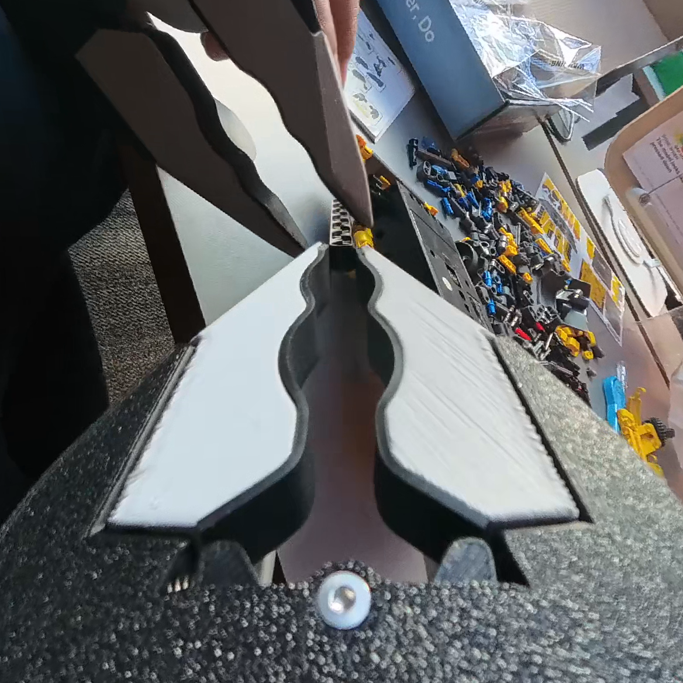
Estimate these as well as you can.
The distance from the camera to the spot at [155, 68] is 0.143 meters.
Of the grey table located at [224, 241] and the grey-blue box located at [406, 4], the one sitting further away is the grey-blue box.
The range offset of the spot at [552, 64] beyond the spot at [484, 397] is 0.382 meters.
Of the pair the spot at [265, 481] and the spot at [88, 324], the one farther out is the spot at [88, 324].
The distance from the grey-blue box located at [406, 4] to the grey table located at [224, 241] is 0.311 meters.
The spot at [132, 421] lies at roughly 0.080 meters from the camera.
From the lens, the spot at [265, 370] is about 0.090 meters away.
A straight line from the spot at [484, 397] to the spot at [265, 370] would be 0.040 meters long.
